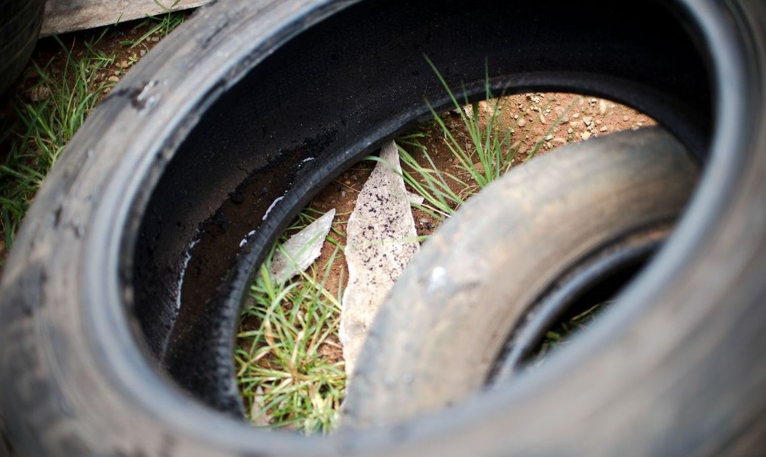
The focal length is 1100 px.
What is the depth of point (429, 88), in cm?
112.6
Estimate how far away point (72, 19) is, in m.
1.322
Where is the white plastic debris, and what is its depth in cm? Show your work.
Position in the image: (373, 249)
Edge pixels: (348, 376), (392, 141)
Apparent size = sqrt((392 - 348)**2 + (376 - 141)**2) = 239 px
Physical size ~ 24.5 cm
Depth = focal length * physical size / apparent size = 1100 * 24.5 / 239 = 112.8 cm
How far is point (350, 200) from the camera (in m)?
1.171
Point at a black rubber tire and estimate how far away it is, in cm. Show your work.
Position in the image: (509, 268)
Edge pixels: (343, 409), (668, 133)
Apparent size = sqrt((668 - 343)**2 + (409 - 133)**2) = 426 px
Physical size ~ 35.2 cm
Depth = focal length * physical size / apparent size = 1100 * 35.2 / 426 = 90.9 cm
